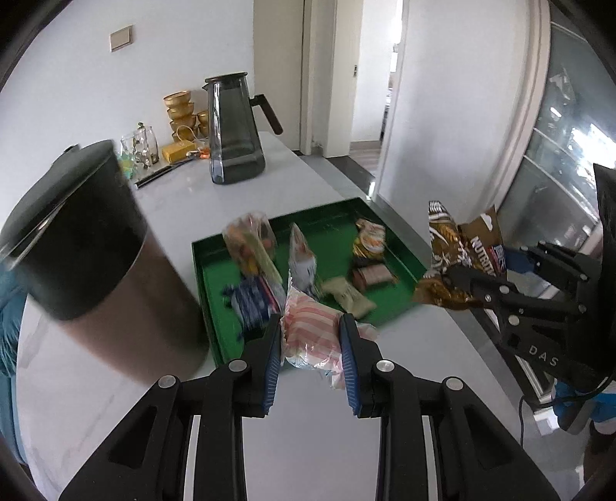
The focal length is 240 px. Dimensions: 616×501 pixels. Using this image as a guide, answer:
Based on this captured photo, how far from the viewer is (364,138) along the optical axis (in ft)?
8.05

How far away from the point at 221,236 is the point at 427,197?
52.36 inches

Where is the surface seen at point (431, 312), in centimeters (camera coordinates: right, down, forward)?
(17.5, 7.6, 30.1)

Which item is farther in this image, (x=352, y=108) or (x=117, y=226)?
(x=352, y=108)

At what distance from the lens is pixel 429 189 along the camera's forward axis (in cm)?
125.8

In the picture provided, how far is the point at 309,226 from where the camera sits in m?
0.40

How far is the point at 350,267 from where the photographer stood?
0.35 metres

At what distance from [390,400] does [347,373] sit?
30mm

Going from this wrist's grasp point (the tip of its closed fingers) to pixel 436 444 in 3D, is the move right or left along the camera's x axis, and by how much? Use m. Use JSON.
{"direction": "right", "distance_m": 0.043}

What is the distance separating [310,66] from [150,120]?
67.73 inches

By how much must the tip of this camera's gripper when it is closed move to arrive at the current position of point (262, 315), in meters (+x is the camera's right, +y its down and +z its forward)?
(-0.051, 0.026, 0.122)

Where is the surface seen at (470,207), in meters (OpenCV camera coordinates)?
(0.858, -0.278, 1.022)

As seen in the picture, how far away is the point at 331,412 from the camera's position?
217 millimetres

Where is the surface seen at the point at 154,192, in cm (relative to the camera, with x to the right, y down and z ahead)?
(-38.6, -16.6, 48.1)

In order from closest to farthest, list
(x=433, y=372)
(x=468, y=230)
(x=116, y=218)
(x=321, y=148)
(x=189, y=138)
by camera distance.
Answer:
(x=116, y=218), (x=468, y=230), (x=433, y=372), (x=189, y=138), (x=321, y=148)

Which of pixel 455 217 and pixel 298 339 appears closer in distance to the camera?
pixel 298 339

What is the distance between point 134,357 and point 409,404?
0.22 metres

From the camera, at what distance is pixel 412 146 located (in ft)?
4.05

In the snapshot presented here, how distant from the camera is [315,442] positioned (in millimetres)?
194

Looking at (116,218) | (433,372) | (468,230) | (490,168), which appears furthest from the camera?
(490,168)

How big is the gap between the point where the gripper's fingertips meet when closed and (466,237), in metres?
0.14

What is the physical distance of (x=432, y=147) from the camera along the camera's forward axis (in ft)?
3.61

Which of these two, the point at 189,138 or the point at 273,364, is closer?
the point at 273,364

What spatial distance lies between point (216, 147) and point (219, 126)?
1.81 inches

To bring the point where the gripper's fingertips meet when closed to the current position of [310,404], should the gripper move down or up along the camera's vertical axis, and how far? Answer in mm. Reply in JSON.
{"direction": "down", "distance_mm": 123}

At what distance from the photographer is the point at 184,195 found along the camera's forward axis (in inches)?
18.42

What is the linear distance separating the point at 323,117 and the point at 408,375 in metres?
2.42
